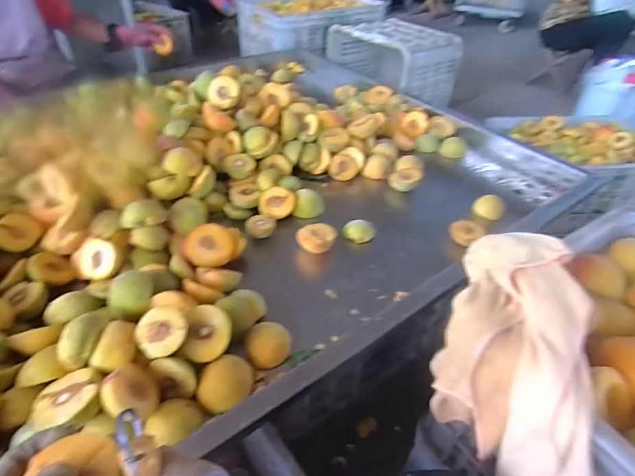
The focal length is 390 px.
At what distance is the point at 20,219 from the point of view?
1.957 ft

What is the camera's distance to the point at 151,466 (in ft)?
0.878

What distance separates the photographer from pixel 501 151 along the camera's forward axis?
890 millimetres

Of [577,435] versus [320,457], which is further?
[320,457]

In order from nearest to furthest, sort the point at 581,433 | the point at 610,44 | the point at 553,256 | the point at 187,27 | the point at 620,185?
the point at 581,433, the point at 553,256, the point at 620,185, the point at 610,44, the point at 187,27

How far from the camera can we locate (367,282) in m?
0.600

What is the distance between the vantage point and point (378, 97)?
104.2 cm

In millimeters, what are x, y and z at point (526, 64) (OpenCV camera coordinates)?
(1255, -1045, 2319)

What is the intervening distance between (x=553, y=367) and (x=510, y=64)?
2602mm

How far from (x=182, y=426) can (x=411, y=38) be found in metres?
1.262

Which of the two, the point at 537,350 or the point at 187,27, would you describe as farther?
the point at 187,27

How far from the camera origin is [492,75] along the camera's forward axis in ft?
8.131

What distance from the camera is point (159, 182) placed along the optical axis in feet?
2.165

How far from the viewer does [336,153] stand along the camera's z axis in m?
0.833

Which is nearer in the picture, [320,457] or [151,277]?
[151,277]

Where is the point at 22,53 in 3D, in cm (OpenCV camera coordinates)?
(-88.6, -55.6, 116.1)

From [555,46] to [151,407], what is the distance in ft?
8.701

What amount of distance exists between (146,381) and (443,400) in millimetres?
331

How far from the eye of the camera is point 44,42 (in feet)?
4.031

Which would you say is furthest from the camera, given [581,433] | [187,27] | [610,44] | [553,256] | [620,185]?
[187,27]

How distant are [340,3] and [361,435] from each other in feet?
5.366

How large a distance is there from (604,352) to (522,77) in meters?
2.487

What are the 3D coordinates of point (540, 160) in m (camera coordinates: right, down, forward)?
(0.490, -0.169, 0.846)
